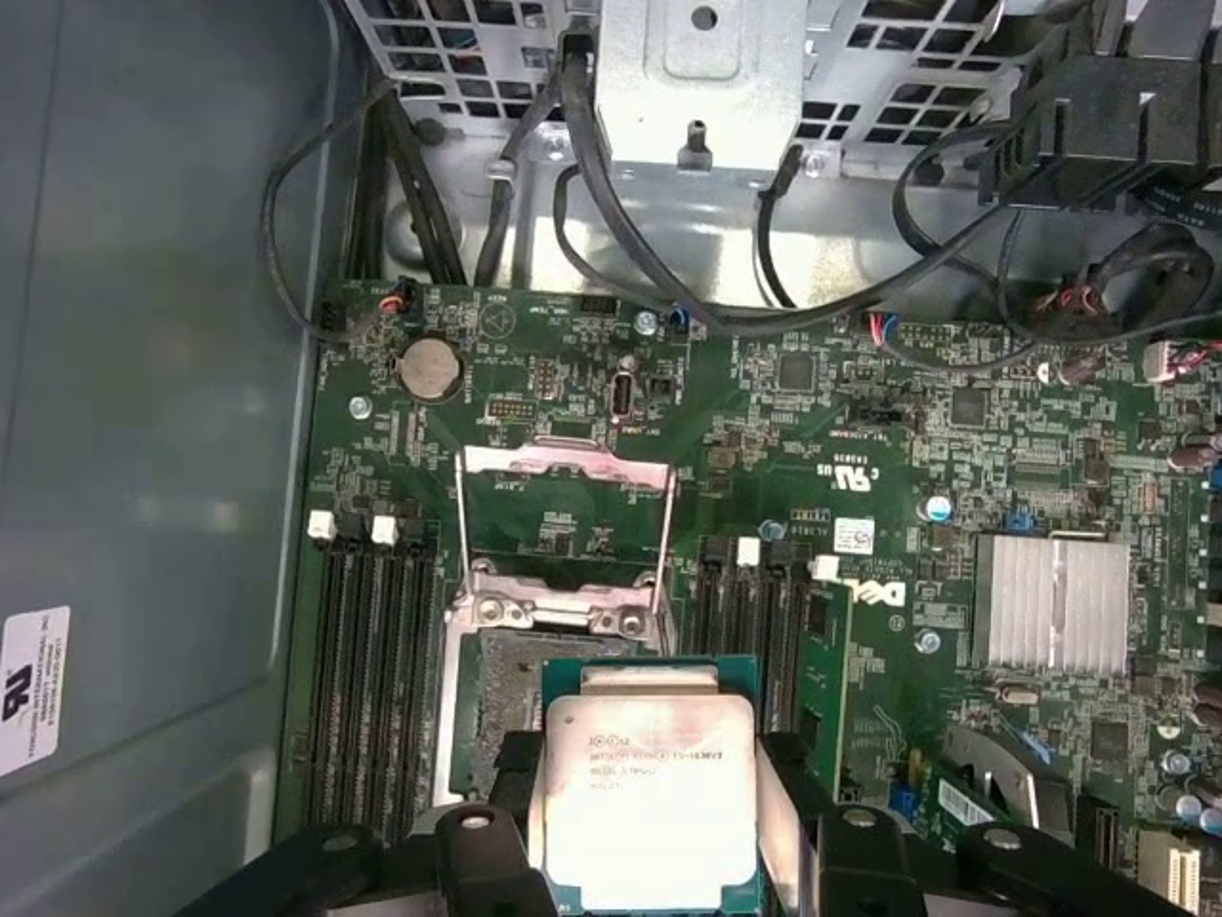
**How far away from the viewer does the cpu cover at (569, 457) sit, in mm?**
248 mm

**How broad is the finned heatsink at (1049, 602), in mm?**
47 mm

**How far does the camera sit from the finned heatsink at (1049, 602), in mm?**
237 mm

